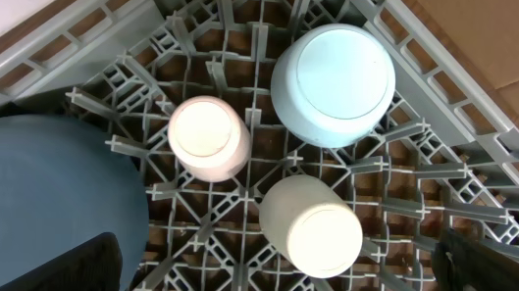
my fingertips and the white cup at x=310, y=225: how far apart (inches)? Number only. Answer: 5.4
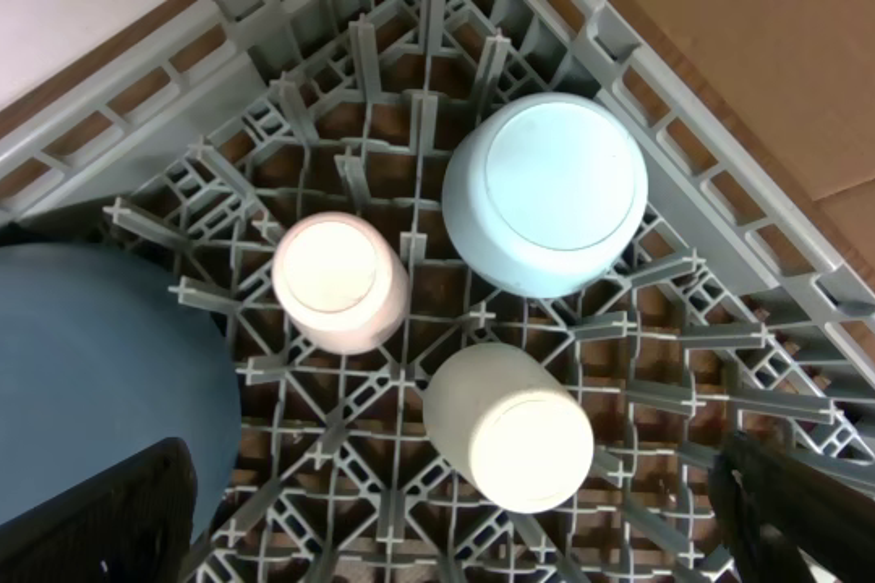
my fingertips and the white cup at x=504, y=420: how far apart (inches)? Number only. Answer: 5.4
